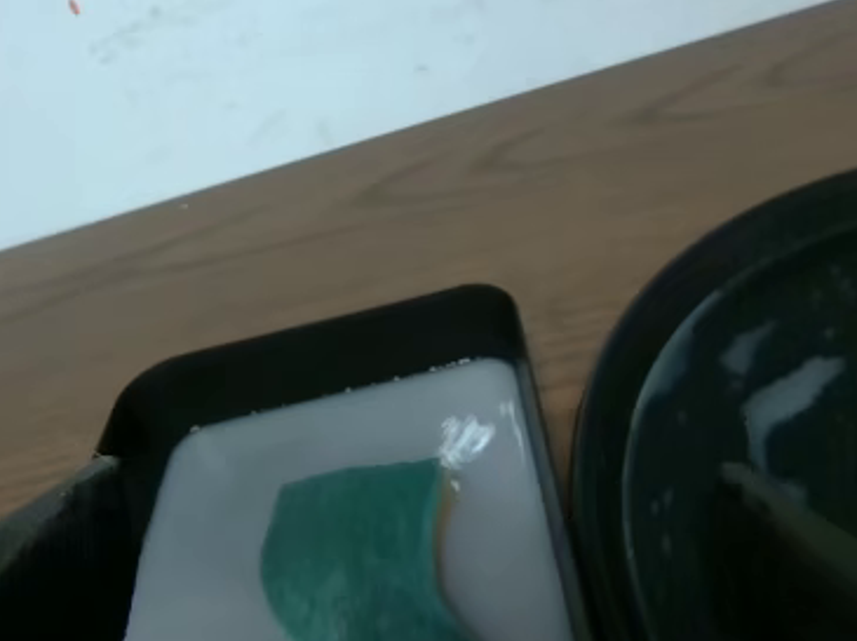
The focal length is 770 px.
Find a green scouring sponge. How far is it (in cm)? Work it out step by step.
Location: (358, 515)
Edge pixels: (265, 586), (436, 556)
Span in the image = sqrt((436 - 265)**2 + (586 - 556)**2) = 174 px
True span ~ 5.9 cm
Distance from the camera = focal length * true span / span in the image = 770 * 5.9 / 174 = 26.1 cm
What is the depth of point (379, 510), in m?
0.267
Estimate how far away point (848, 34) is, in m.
0.543
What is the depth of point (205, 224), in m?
0.572
